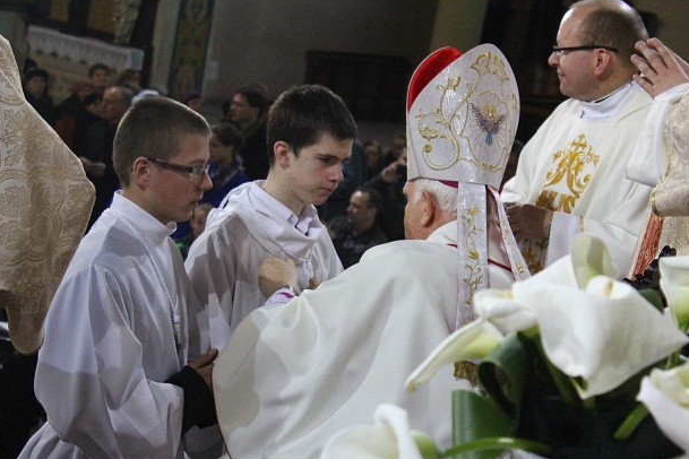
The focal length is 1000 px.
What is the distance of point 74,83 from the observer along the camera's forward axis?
9.71 m

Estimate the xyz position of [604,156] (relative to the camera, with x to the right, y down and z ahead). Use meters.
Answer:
(1.00, -0.28, 3.85)

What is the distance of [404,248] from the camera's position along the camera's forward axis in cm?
238

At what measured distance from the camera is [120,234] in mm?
2830

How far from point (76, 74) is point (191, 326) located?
7211 mm

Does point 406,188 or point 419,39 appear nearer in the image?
point 406,188

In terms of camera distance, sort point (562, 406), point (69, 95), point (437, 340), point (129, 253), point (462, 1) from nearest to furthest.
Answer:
point (562, 406)
point (437, 340)
point (129, 253)
point (69, 95)
point (462, 1)

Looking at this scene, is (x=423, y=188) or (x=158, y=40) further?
(x=158, y=40)

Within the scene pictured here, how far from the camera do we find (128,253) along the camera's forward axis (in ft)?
9.22

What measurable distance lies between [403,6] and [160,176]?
1082 cm

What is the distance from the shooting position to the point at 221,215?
3.52 meters

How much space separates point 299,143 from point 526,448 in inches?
98.3

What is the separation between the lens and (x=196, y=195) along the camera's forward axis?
2.97m

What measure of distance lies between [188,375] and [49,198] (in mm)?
736

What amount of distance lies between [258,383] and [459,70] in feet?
3.03

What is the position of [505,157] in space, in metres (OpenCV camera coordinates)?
(0.41, -0.18, 2.57)

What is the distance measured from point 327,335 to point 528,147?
7.12ft

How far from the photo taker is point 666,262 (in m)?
1.10

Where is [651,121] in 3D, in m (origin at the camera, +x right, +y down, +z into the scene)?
(0.92, -0.33, 3.02)

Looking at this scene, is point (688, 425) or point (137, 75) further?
point (137, 75)

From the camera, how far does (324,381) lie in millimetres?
2328

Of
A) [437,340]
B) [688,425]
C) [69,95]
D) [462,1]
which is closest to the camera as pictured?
[688,425]

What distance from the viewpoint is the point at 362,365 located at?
7.68ft
